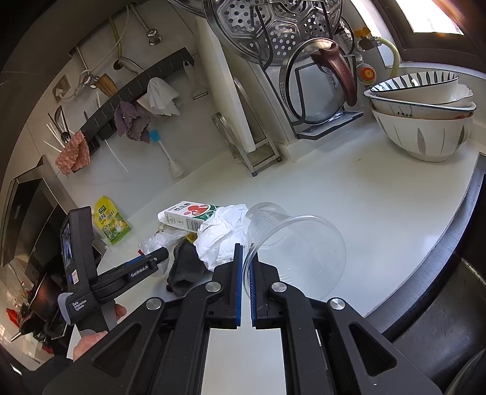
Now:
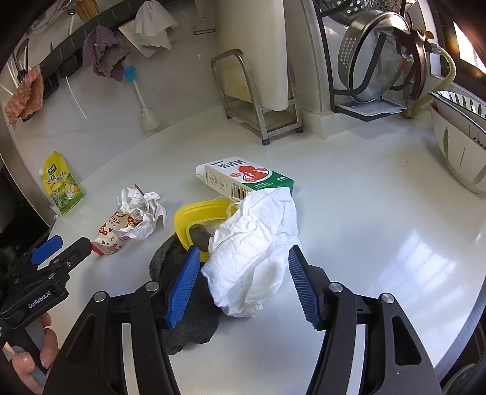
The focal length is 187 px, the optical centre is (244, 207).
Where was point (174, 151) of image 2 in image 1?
[197, 191]
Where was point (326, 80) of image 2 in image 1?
[285, 117]
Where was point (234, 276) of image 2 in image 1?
[208, 242]
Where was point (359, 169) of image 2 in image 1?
[312, 178]
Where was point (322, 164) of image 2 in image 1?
[286, 181]
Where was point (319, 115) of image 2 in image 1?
[286, 145]
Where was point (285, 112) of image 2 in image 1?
[266, 148]
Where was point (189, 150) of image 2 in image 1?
[206, 188]
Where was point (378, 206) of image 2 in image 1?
[317, 200]
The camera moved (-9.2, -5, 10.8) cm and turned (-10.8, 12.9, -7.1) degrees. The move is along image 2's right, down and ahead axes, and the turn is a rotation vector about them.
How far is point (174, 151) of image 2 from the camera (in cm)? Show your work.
Same point in image 1: (197, 191)
Lens distortion: too large to triangulate
Depth ≈ 38.6 cm
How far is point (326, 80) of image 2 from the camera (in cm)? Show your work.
Same point in image 1: (285, 117)
Lens distortion: too large to triangulate
Depth ≈ 21.9 cm
